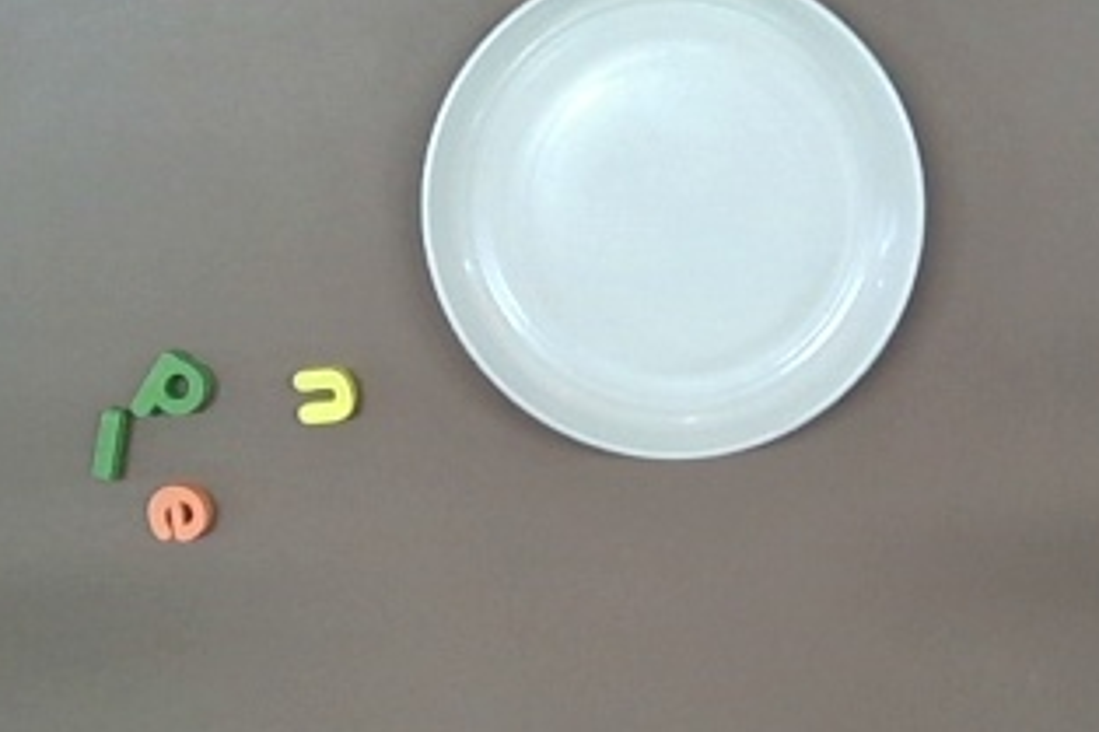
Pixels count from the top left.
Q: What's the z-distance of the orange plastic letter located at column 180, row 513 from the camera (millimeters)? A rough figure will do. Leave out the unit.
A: 588
